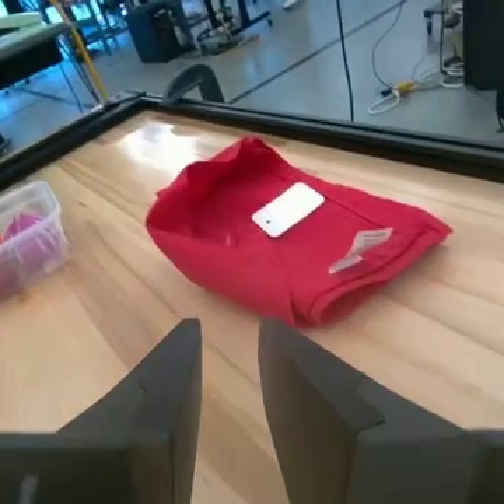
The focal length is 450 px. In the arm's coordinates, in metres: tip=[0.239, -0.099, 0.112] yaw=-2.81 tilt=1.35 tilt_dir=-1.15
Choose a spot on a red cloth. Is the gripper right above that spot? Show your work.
Red cloth: at (262, 270)
Where the gripper would land: below the image
Offset right in the image ≈ -0.003 m
Offset up in the image ≈ 0.154 m
Image right, in the arm's axes = (cos(yaw), sin(yaw)) = (cos(-2.81), sin(-2.81)) = (-0.946, -0.326)
Image up, in the arm's axes = (-sin(yaw), cos(yaw)) = (0.326, -0.946)
Move = offset right × image right + offset up × image up = -0.003 × (-0.946, -0.326) + 0.154 × (0.326, -0.946) = (0.053, -0.145) m
New position = tip + move = (0.239, -0.099) + (0.053, -0.145) = (0.292, -0.244) m
Length of the move = √(0.053² + (-0.145)²) = 0.154 m
Lined up (within 0.02 m)? 0.154 ≥ 0.02, so no
